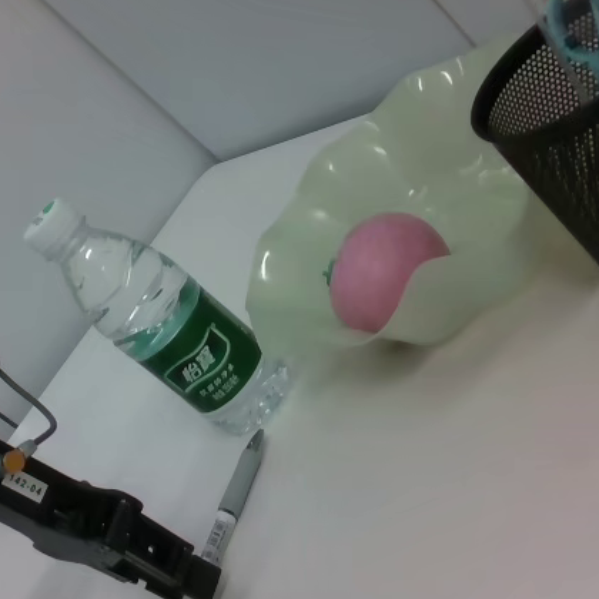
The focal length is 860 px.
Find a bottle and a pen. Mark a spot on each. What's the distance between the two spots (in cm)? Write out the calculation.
Bottle: pixel (139, 298), depth: about 48.3 cm
Pen: pixel (231, 505), depth: about 46.8 cm
Gap in the image plane: about 12.3 cm
Depth gap = 48.3 - 46.8 = 1.5 cm
Total distance = sqrt(gap in the image plane^2 + depth gap^2) = sqrt(12.3^2 + 1.5^2) = 12.4 cm
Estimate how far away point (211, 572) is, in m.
0.431
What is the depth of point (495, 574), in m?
0.320
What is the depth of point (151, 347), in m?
0.490
